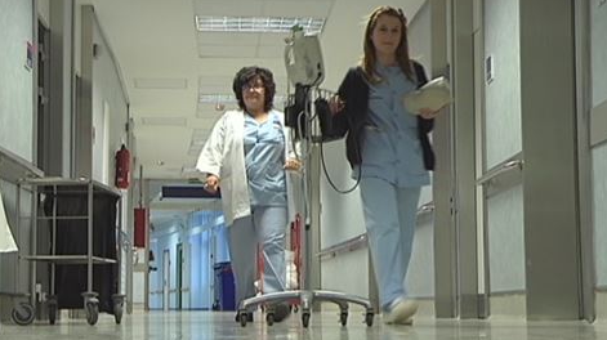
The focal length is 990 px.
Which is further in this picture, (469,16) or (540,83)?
(469,16)

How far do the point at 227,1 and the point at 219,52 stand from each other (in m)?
2.03

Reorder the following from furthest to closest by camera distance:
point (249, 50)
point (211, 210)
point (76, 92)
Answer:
point (211, 210) > point (249, 50) > point (76, 92)

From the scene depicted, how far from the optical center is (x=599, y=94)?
15.1ft

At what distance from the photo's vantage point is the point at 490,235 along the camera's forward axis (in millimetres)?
6384

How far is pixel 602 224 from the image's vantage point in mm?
4616

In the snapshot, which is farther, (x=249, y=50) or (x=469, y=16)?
(x=249, y=50)

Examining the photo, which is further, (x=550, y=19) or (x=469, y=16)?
(x=469, y=16)

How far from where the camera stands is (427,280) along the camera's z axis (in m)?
8.48

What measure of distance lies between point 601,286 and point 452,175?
2.72 metres

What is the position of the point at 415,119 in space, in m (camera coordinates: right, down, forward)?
(0.48, -0.22, 4.23)

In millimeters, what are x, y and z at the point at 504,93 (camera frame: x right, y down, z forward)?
(1189, -453, 5888)

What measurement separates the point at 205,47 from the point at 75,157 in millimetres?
2813

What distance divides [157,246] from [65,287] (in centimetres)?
2607

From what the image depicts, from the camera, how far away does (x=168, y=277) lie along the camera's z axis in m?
29.2

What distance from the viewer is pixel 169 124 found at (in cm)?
1543

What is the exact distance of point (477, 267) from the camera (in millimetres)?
6986

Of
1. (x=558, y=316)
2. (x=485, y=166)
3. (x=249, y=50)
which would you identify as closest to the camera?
(x=558, y=316)

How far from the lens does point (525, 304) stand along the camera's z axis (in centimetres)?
540

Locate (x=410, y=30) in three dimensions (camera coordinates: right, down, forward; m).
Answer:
(1.04, -1.36, 9.66)

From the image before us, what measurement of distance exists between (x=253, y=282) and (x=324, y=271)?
10135mm

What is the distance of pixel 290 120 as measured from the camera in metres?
4.28

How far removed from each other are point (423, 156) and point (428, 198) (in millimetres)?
4221
